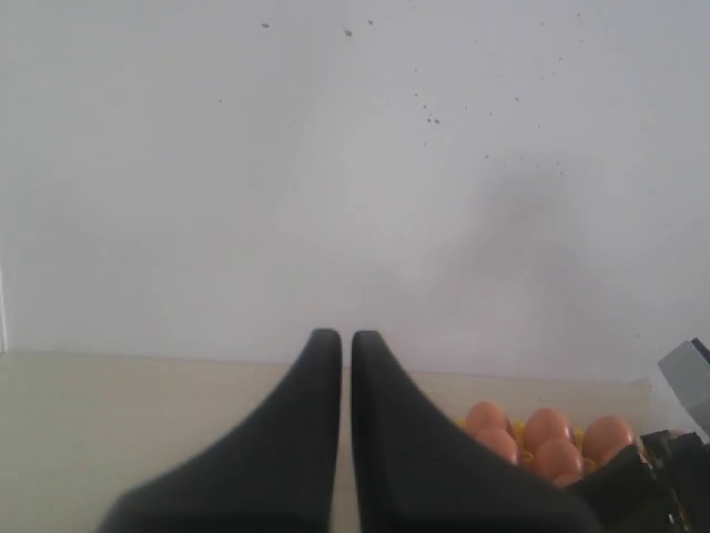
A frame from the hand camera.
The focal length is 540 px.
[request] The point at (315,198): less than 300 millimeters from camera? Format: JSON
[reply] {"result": false}
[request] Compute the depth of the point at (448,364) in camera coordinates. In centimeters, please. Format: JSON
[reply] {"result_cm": 72.5}
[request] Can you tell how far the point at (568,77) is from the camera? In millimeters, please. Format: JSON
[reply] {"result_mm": 597}
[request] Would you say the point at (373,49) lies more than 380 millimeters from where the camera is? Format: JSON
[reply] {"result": true}
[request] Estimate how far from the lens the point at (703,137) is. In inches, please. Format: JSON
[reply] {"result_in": 24.0}
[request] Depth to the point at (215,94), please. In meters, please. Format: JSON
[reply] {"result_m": 0.628}
